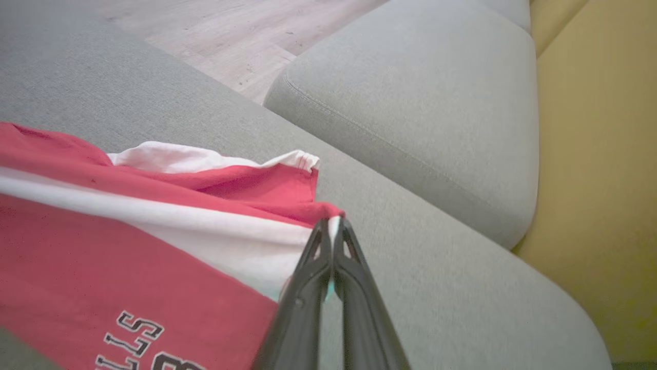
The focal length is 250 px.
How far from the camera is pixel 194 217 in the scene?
5.48 inches

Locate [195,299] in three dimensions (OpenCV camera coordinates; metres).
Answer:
(-0.071, 0.050, 0.134)

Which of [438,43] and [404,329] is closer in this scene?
[404,329]

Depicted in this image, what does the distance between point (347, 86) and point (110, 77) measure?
1.147ft

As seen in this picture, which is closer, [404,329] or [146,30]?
[404,329]

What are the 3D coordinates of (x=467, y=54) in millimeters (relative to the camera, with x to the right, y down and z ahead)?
(359, -392, 643)

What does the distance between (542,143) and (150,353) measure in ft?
2.643

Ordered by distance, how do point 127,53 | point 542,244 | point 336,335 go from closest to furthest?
point 336,335
point 127,53
point 542,244

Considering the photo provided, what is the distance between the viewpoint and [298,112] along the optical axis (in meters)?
0.470

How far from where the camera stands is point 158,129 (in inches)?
10.81

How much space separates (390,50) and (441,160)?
11.45 inches

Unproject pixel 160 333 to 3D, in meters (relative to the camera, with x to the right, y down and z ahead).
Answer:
(-0.088, 0.066, 0.129)

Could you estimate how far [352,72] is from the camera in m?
0.478

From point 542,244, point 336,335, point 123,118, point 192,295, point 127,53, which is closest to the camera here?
point 192,295

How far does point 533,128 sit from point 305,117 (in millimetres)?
521

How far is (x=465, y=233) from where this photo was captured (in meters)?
0.331

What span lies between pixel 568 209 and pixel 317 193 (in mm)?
444

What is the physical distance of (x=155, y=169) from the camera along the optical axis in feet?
0.742

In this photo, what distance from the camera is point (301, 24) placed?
1.268 m

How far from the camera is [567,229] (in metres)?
0.404

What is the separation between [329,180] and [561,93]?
0.778 metres

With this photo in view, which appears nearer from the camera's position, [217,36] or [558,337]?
[558,337]

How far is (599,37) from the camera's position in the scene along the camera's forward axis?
64.4cm
